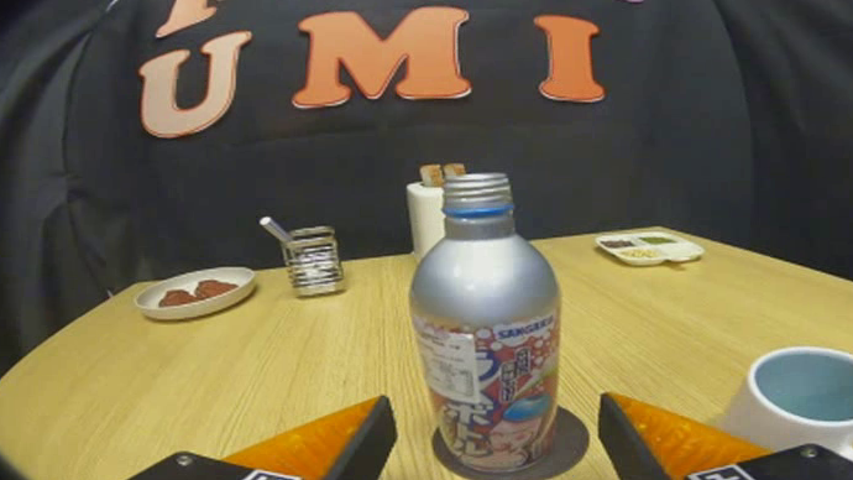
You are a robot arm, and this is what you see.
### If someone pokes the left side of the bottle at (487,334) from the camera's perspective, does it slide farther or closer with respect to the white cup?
Closer.

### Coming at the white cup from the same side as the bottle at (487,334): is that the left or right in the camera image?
Left.

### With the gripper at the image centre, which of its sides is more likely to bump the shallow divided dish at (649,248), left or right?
Right.

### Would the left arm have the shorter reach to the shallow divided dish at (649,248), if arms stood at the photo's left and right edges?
No.

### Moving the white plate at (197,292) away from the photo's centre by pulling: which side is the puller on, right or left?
Left.

